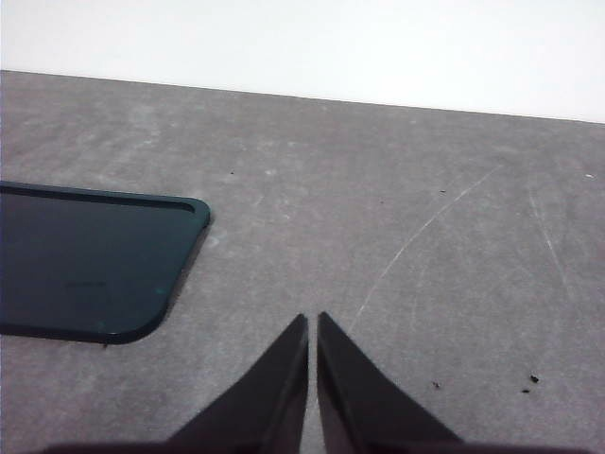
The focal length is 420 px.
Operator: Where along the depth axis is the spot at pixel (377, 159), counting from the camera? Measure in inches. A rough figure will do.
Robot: 20 in.
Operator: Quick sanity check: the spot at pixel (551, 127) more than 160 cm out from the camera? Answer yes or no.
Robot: No.
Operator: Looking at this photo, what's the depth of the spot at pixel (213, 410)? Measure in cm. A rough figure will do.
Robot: 7 cm.
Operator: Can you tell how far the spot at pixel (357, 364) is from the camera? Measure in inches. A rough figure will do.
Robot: 4 in.
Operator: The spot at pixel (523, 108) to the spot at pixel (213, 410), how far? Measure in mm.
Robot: 726 mm.
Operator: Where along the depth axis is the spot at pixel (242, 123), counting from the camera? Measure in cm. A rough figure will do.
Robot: 57 cm.
